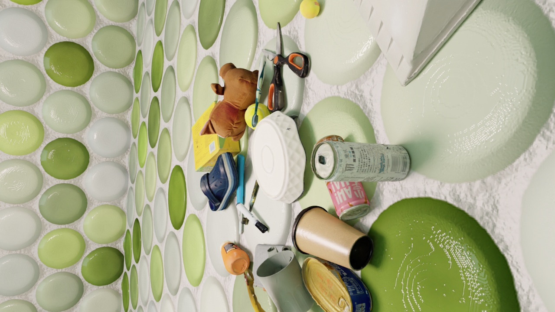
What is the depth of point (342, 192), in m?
0.67
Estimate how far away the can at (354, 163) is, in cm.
58.6
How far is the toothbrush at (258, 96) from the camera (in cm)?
94.3
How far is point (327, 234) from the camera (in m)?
0.65
